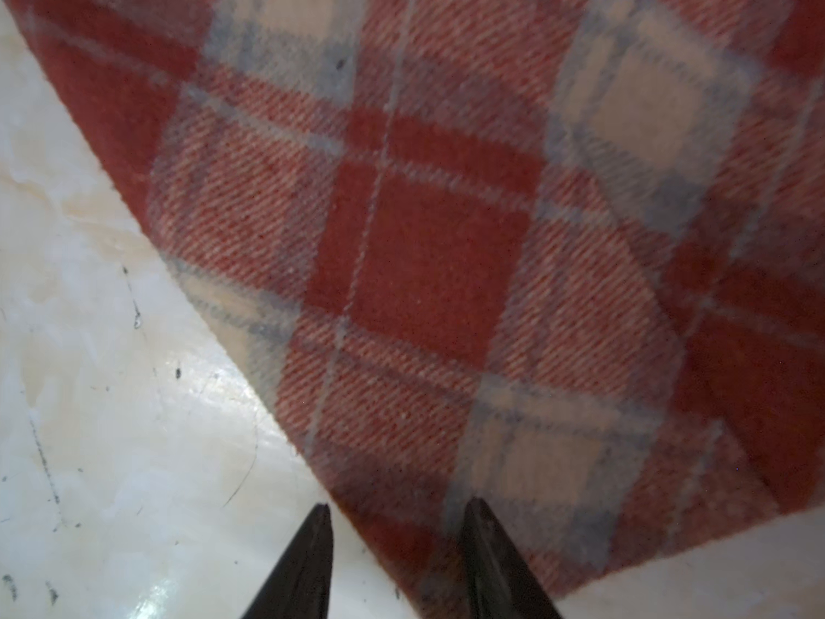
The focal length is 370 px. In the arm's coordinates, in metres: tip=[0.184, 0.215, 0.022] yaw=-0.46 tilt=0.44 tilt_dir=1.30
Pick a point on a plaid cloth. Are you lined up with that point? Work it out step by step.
Plaid cloth: at (545, 242)
Where the gripper would land: (395, 509)
Gap right in the image ≈ 0.037 m
Gap up in the image ≈ 0.066 m
Image right, in the arm's axes = (cos(yaw), sin(yaw)) = (cos(-0.46), sin(-0.46)) = (0.896, -0.444)
Image up, in the arm's axes = (-sin(yaw), cos(yaw)) = (0.444, 0.896)
Move = gap right × image right + gap up × image up = 0.037 × (0.896, -0.444) + 0.066 × (0.444, 0.896) = (0.062, 0.043) m
Target = tip + move = (0.184, 0.215) + (0.062, 0.043) = (0.246, 0.258) m
Length of the move = √(0.062² + 0.043²) = 0.075 m
Lined up (within 0.02 m)? 0.075 ≥ 0.02, so no
